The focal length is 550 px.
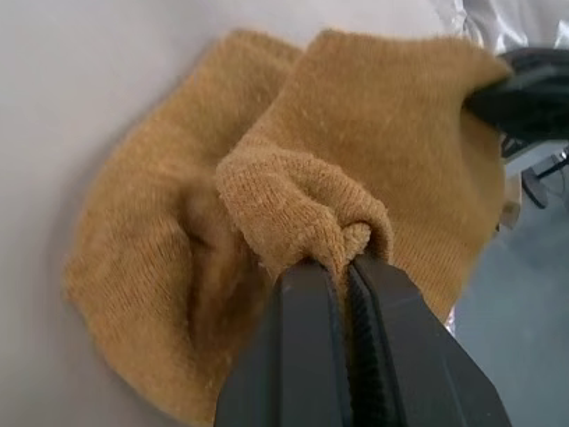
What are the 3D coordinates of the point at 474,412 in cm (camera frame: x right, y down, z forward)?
(2.2, 2.3, 6.2)

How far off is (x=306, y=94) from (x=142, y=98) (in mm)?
49

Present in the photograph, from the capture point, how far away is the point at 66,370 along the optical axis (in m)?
0.11

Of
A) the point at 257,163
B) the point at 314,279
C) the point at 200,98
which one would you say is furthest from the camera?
the point at 200,98

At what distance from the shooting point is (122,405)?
0.355ft

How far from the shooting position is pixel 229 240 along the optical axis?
119 millimetres

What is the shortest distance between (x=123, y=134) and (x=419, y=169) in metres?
0.08

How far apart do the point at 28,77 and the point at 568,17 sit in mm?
824

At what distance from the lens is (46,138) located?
132 millimetres

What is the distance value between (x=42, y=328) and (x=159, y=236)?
3.0 centimetres

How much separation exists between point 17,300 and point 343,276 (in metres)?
0.07

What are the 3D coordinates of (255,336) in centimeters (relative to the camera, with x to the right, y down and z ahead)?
(-0.4, 1.6, 7.0)

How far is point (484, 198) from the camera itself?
0.18m

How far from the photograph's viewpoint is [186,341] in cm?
11.3

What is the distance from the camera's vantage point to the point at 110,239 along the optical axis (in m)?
0.12

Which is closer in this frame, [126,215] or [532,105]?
[126,215]

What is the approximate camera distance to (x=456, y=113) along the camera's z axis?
0.18 metres

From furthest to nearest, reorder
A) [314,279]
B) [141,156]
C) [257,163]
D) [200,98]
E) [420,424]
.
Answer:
[200,98] > [141,156] > [257,163] > [314,279] > [420,424]

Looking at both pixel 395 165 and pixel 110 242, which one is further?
pixel 395 165

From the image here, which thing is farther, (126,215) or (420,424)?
(126,215)

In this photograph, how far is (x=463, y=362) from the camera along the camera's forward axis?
0.07 m

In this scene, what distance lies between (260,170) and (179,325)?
36 millimetres

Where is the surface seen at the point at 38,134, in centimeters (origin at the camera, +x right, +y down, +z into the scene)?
(-5.9, -1.9, 13.2)
